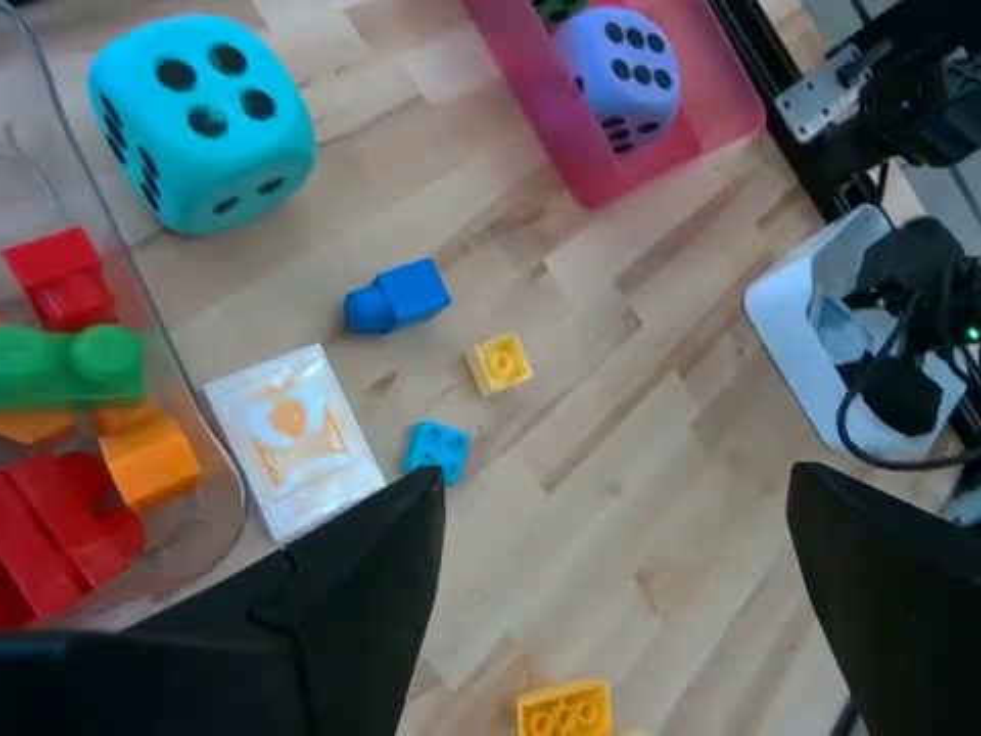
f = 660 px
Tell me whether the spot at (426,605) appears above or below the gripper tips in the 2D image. Below
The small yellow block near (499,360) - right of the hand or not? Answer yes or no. No
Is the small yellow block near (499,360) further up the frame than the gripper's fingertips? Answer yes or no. Yes
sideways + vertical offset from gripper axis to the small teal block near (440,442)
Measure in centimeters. 8.5 cm to the left, then 12.1 cm down
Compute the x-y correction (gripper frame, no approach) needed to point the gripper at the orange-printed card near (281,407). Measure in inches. 6.5 in to the left, then 3.4 in down
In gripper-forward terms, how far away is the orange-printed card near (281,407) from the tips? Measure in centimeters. 23.6 cm
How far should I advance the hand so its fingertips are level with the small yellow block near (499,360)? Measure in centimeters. 31.8 cm
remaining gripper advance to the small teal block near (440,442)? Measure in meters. 0.268 m
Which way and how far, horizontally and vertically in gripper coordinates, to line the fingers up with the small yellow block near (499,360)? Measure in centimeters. 5.2 cm to the left, then 8.6 cm down
